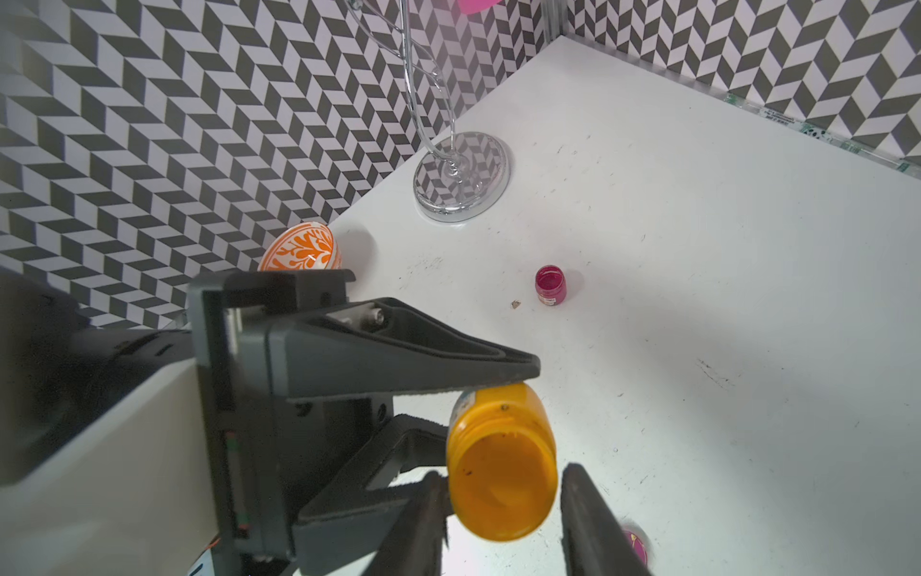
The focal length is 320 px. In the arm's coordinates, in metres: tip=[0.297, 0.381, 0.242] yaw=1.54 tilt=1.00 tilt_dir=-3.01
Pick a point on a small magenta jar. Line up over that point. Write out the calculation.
Small magenta jar: at (550, 285)
Spot straight below the gripper: (501, 487)
Error right in the picture ≈ 0.017 m
Error up in the picture ≈ 0.188 m
Picture right, in the arm's axes = (cos(yaw), sin(yaw)) = (cos(1.54), sin(1.54)) = (0.031, 1.000)
Picture up, in the arm's axes = (-sin(yaw), cos(yaw)) = (-1.000, 0.031)
Move = error right × picture right + error up × picture up = 0.017 × (0.031, 1.000) + 0.188 × (-1.000, 0.031) = (-0.187, 0.023) m
Target = tip + move = (0.297, 0.381) + (-0.187, 0.023) = (0.110, 0.404) m
Distance to move = √((-0.187)² + 0.023²) = 0.188 m
Lined up before the move (within 0.02 m)? 0.188 ≥ 0.02, so no
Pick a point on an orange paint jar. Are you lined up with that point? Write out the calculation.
Orange paint jar: at (499, 406)
Spot straight below the gripper: (501, 487)
Error right in the picture ≈ 0.002 m
Error up in the picture ≈ 0.018 m
Picture right, in the arm's axes = (cos(yaw), sin(yaw)) = (cos(1.54), sin(1.54)) = (0.031, 1.000)
Picture up, in the arm's axes = (-sin(yaw), cos(yaw)) = (-1.000, 0.031)
Move = error right × picture right + error up × picture up = 0.002 × (0.031, 1.000) + 0.018 × (-1.000, 0.031) = (-0.018, 0.003) m
Target = tip + move = (0.297, 0.381) + (-0.018, 0.003) = (0.279, 0.384) m
Distance to move = √((-0.018)² + 0.003²) = 0.018 m
Lined up (within 0.02 m)? 0.018 < 0.02, so yes
